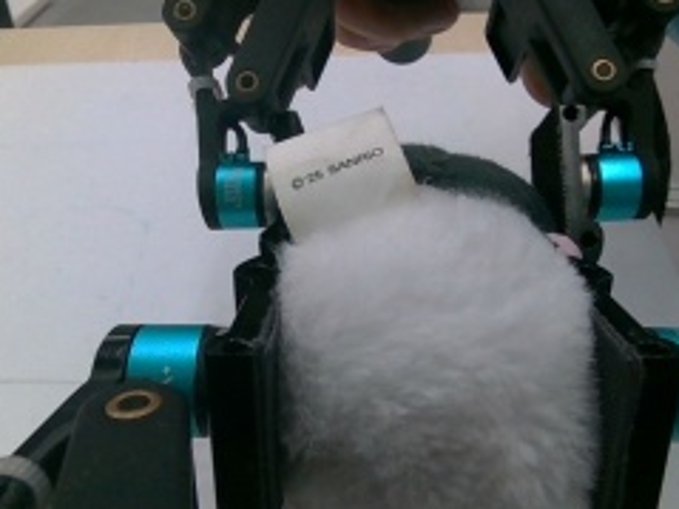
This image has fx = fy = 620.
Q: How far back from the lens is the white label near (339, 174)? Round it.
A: About 10 cm.
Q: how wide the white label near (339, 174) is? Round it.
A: About 2 cm.
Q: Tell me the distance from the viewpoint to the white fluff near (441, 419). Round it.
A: About 8 cm.
